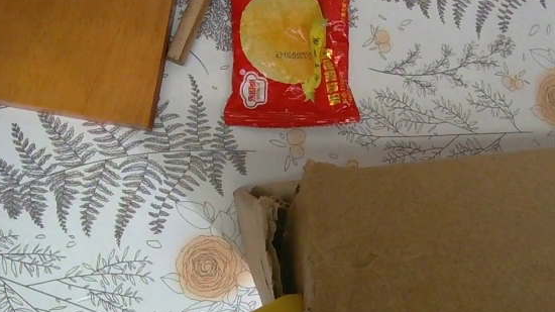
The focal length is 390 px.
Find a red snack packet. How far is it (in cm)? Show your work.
Location: (290, 19)
Endpoints: (233, 48), (348, 48)
Apparent span = 348 − 233 = 115 px
True span ≈ 7.7 cm
Depth = focal length × true span ÷ apparent span = 390 × 7.7 ÷ 115 = 26.1 cm
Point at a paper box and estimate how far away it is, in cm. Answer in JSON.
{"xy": [484, 257], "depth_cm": 8.5}
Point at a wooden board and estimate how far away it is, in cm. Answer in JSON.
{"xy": [72, 22], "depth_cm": 21.8}
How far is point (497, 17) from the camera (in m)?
0.298
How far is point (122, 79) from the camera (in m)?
0.222
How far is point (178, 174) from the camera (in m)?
0.243
